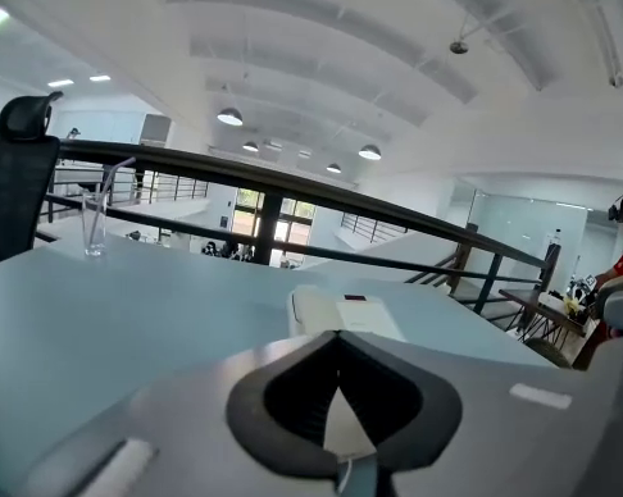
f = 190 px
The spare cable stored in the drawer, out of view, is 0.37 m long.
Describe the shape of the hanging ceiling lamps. The hanging lamps are dome-shaped.
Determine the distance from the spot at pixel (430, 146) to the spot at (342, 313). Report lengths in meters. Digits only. 5.06
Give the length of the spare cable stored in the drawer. The spare cable is 0.37 m long.
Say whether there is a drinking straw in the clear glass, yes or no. Yes, a straw is sticking out of the glass.
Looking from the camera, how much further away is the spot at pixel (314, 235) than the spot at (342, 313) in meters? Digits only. 8.54
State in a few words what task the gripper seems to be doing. Reaching for a white object on a table
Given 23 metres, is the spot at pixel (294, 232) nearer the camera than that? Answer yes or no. Yes.
